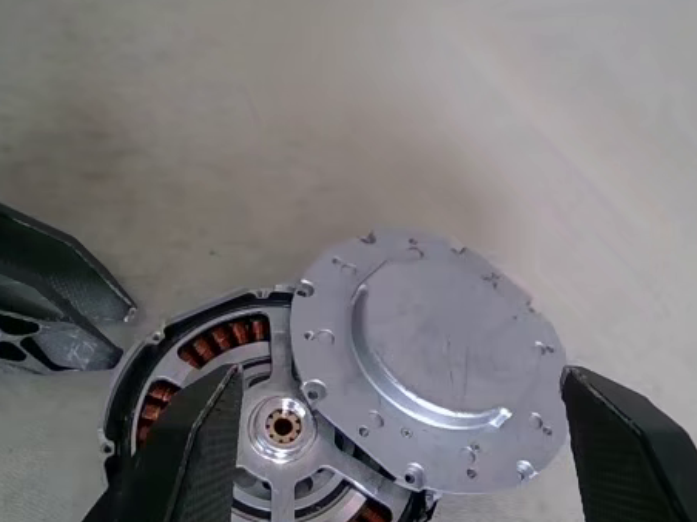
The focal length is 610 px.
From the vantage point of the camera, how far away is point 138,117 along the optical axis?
0.264 meters

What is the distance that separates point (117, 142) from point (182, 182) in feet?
0.106

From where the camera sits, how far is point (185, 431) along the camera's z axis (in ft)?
0.261

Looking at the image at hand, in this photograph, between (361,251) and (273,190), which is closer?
(361,251)

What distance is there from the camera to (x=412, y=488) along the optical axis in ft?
0.449

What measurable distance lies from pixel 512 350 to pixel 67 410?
12.9 cm

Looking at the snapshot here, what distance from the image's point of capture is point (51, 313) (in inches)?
5.72

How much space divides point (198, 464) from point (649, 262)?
0.926 feet

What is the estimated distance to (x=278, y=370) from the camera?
153mm

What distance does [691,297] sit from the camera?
29.4 centimetres

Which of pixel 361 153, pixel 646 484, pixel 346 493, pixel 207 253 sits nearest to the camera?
pixel 646 484

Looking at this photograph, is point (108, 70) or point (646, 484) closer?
point (646, 484)

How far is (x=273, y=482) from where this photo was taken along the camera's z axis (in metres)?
0.143

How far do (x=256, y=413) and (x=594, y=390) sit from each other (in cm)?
8.4

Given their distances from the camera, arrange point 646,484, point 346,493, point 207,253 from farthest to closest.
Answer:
point 207,253, point 346,493, point 646,484

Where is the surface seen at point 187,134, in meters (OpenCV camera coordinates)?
(-0.070, -0.055, 0.266)

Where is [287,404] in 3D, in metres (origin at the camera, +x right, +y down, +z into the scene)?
(-0.015, 0.036, 0.150)

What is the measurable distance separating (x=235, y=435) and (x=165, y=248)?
0.141 m

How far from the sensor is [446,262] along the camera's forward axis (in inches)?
6.58

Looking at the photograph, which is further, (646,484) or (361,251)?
(361,251)

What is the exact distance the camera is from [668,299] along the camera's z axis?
28.8 centimetres

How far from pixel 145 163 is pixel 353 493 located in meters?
0.164

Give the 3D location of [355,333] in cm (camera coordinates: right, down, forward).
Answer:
(0.2, 1.8, 15.2)
